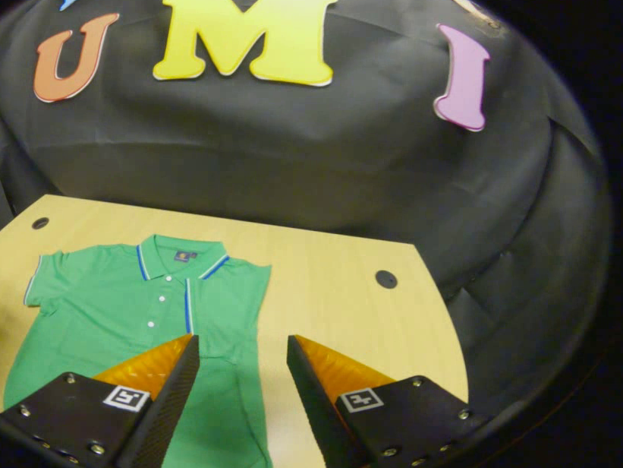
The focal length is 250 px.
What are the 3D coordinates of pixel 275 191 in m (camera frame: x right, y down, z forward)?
(-0.075, -0.106, 0.522)

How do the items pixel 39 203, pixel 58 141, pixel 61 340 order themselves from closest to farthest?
pixel 61 340 < pixel 58 141 < pixel 39 203

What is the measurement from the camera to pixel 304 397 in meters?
0.098

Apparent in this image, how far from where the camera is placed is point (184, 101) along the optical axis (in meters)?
0.369

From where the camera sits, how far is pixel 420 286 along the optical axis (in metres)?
0.510

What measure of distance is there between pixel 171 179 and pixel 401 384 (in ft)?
1.883

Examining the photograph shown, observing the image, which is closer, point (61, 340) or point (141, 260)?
point (61, 340)

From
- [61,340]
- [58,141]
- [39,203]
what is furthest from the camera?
[39,203]

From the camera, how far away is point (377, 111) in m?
0.414

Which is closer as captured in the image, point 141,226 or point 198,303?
point 198,303

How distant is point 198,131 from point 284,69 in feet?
0.731

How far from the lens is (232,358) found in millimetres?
278

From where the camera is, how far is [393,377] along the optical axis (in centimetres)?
31.0

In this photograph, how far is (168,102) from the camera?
364mm

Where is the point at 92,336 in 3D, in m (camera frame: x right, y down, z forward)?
(-0.299, 0.178, 0.217)

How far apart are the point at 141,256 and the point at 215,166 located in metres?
0.261

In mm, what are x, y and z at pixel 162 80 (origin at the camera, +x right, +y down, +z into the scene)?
(-268, -357, 329)

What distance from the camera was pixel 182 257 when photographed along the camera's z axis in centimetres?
41.3

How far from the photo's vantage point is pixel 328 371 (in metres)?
0.102

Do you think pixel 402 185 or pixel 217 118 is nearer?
pixel 217 118

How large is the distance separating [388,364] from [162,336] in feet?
1.143

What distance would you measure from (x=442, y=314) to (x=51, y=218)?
3.212ft

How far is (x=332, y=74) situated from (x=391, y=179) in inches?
10.94
